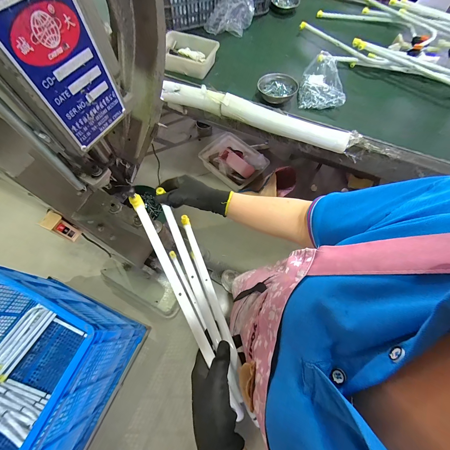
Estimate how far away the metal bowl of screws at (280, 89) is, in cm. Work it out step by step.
Edges: (257, 88), (298, 88)
Actual size ≈ 16.0 cm
Size in pixels = 298 - 257 = 41 px
Focal length ≈ 220 px
Distance from the camera = focal length · actual size / size in pixels = 220 · 16.0 / 41 = 85.9 cm
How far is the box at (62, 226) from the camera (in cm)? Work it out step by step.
Edges: (43, 217), (80, 235)
Actual size ≈ 12.1 cm
Size in pixels = √((80 - 43)² + (235 - 217)²) = 41 px
Distance from the camera = focal length · actual size / size in pixels = 220 · 12.1 / 41 = 64.9 cm
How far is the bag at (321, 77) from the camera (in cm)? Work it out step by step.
Edges: (321, 50), (321, 110)
Actual size ≈ 24.0 cm
Size in pixels = 110 - 50 = 60 px
Distance from the camera = focal length · actual size / size in pixels = 220 · 24.0 / 60 = 88.0 cm
